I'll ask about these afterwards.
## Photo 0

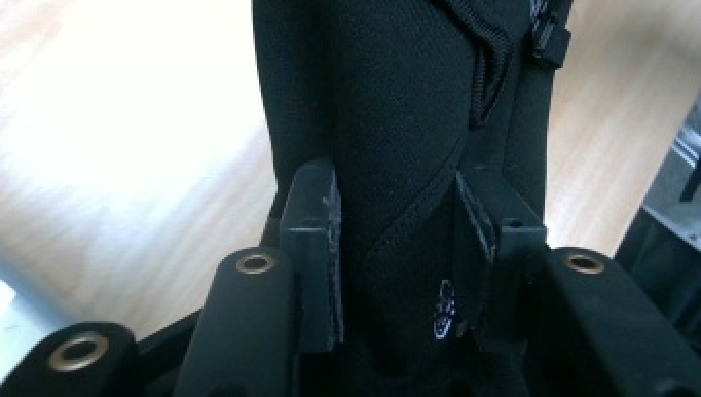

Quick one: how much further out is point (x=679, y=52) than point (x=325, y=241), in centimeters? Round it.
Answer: 28cm
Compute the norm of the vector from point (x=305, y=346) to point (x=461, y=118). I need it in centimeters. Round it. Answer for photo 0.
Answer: 5cm
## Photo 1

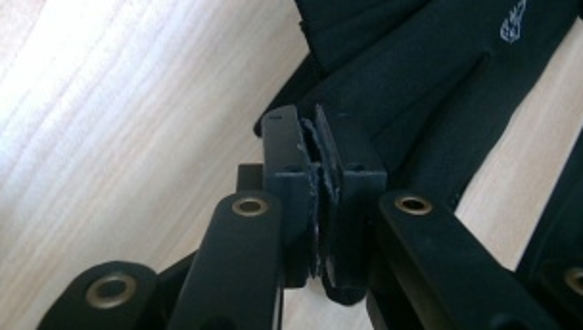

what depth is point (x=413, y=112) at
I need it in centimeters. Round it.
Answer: 19cm
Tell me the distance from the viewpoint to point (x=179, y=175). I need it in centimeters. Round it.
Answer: 18cm
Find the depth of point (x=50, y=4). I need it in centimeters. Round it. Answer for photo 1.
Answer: 18cm
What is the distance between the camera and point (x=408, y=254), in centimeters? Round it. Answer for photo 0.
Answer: 9cm
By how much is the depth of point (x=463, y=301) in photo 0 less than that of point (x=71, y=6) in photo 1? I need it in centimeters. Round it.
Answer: 9cm
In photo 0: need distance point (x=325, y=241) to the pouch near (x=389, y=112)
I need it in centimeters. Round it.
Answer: 3cm
